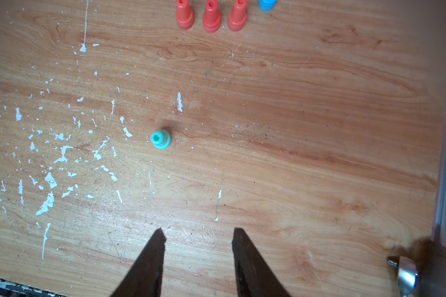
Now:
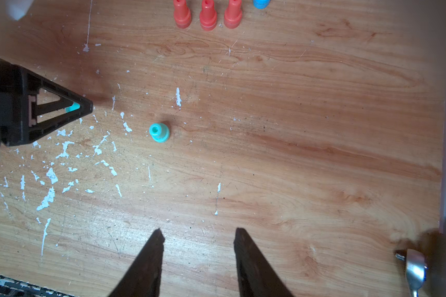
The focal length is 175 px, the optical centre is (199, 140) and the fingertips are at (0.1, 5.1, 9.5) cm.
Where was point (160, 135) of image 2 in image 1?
[161, 143]
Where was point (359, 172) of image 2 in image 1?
[357, 181]
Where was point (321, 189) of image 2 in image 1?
[320, 197]
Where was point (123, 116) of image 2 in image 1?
[123, 121]
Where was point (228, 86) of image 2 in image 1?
[230, 92]
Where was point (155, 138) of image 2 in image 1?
[156, 145]
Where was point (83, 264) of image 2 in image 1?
[85, 268]
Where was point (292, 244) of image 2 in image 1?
[290, 250]
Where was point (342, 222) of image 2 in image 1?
[339, 229]
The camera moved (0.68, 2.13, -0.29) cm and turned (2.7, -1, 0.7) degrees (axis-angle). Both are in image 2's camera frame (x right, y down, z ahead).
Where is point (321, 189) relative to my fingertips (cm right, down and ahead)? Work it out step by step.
In image 1: (320, 197)
Lens distortion: small
Corrected for the turn = (320, 197) rotated by (-2.7, 1, -0.7) degrees = (327, 205)
Parallax in y = 205 − 189 = 16 px
Pixels from centre = 205 − 140 = 65 px
Depth = (focal length × move down − pixels from centre × move ahead) / parallax = (175 × 2.13 − 65 × (-0.29)) / 16 = (372.75 − (-18.85)) / 16 = 391.6 / 16 = 24.5 cm
Right of the camera ≈ 17.3 cm
Down from the camera ≈ 6.5 cm
Offset = (right, down, depth) − fingertips = (17.3, 6.5, 24.5) − (0.1, 5.1, 9.5) = (17.2, 1.4, 15.0) cm
Between the fingers? no
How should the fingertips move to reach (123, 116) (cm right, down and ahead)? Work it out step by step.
In image 1: (123, 121)
Lens distortion: small
Corrected for the turn = (123, 121) rotated by (-2.7, 1, -0.7) degrees = (127, 130)
Parallax in y = 130 − 116 = 14 px
Pixels from centre = 130 − 140 = -10 px
Depth = (focal length × move down − pixels from centre × move ahead) / parallax = (175 × 2.13 − (-10) × (-0.29)) / 14 = (372.75 − 2.9) / 14 = 369.85 / 14 = 26.4 cm
Right of the camera ≈ -11.5 cm
Down from the camera ≈ -3.3 cm
Offset = (right, down, depth) − fingertips = (-11.5, -3.3, 26.4) − (0.1, 5.1, 9.5) = (-11.6, -8.4, 16.9) cm
Between the fingers? no
